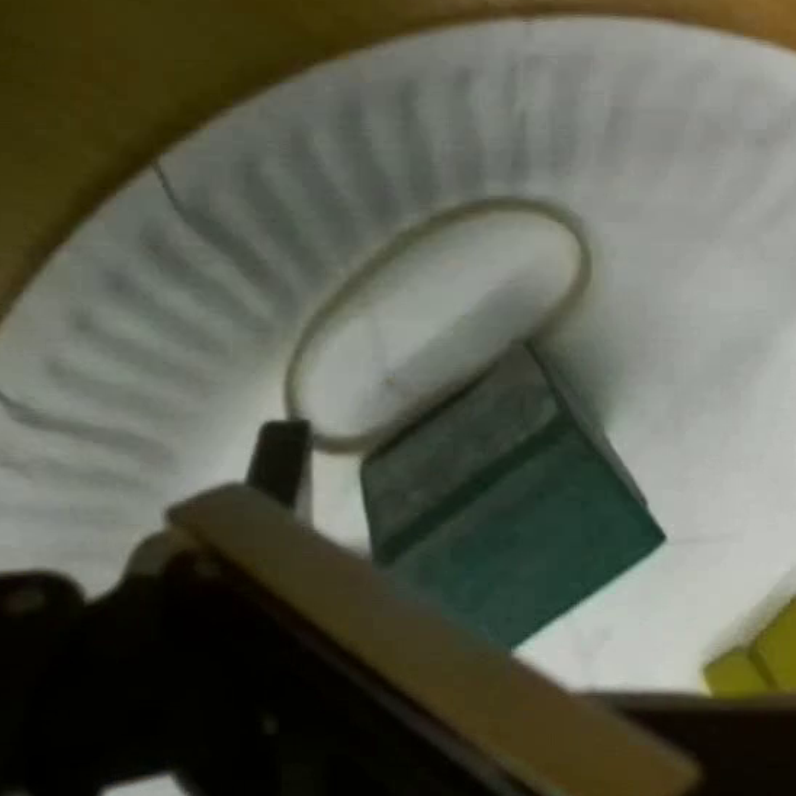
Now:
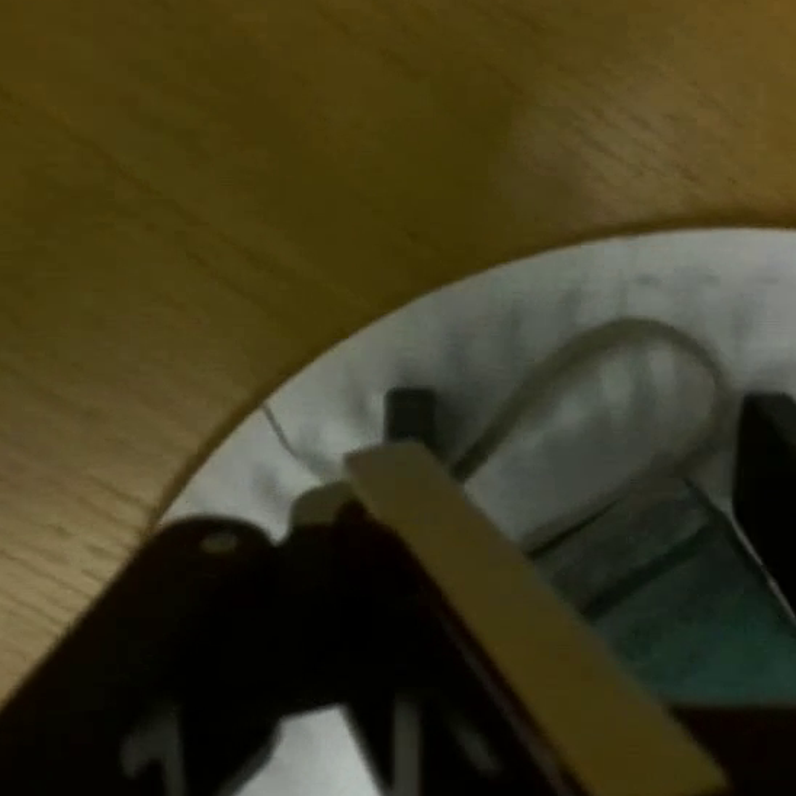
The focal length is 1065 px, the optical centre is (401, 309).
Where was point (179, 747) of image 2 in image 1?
on the gripper
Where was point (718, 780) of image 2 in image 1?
on the gripper
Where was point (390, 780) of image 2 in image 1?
on the gripper
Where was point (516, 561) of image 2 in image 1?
on the gripper
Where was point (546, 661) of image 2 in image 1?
on the gripper
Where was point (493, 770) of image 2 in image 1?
on the gripper
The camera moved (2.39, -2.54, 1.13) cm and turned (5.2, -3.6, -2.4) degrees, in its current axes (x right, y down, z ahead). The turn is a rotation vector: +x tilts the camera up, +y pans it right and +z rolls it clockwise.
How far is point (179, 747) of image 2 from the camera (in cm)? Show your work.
In image 1: it moves with the camera, so can't triangulate
Depth ≈ 9.3 cm
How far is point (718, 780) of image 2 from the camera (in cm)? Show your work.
In image 1: it moves with the camera, so can't triangulate
Depth ≈ 7.3 cm
